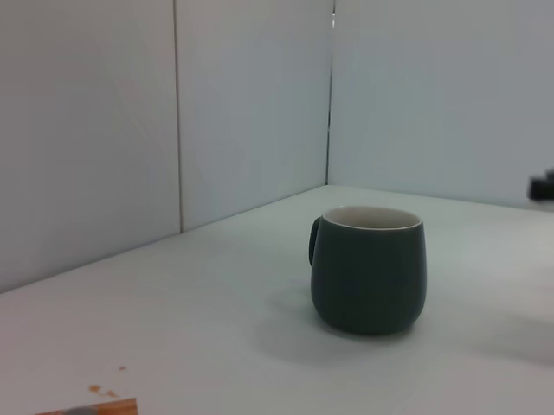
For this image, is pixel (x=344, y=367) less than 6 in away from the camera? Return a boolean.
False

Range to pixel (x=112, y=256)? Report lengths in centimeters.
59.4 cm.

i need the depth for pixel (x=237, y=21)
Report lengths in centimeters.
69.5 cm.

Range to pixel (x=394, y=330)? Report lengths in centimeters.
41.2 cm.

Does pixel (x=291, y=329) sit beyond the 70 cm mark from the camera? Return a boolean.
False

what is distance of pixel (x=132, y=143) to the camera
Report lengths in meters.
0.583 m.

